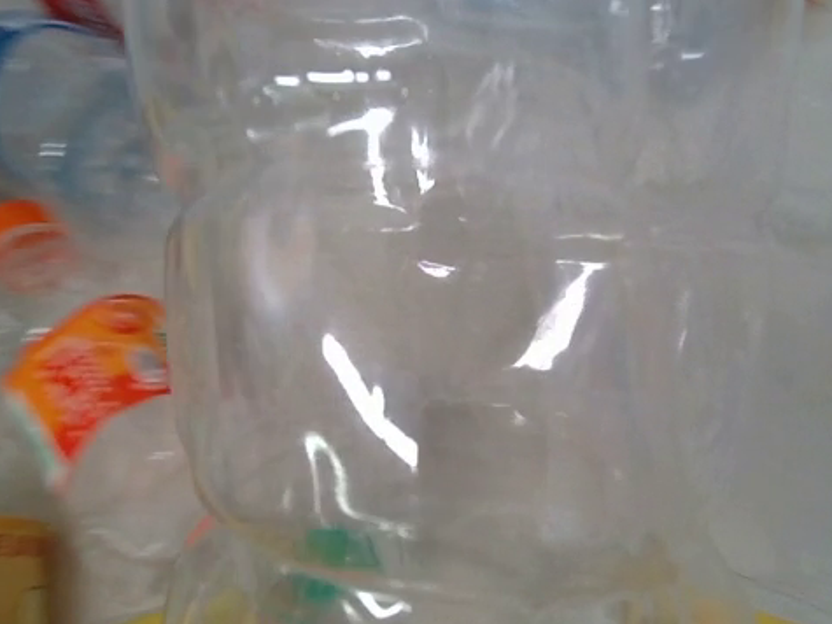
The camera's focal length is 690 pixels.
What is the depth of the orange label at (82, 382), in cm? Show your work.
Actual size ≈ 5.3 cm
Edge pixels: (30, 428), (164, 312)
Apparent size = √((164 − 30)² + (428 − 312)²) = 177 px
Distance from the camera = focal length × actual size ÷ apparent size = 690 × 5.3 ÷ 177 = 20.7 cm
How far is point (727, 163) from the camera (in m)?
0.23
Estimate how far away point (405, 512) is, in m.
0.20
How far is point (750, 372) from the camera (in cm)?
20.8
